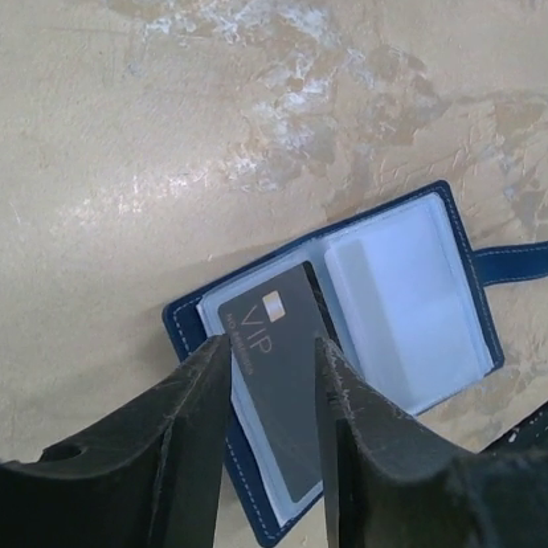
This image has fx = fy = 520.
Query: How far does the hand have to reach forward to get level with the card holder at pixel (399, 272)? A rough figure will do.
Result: 0.07 meters
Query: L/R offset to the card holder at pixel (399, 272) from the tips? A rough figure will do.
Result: 0.05 meters to the right
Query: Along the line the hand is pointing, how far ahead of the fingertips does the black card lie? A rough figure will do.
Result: 0.04 meters
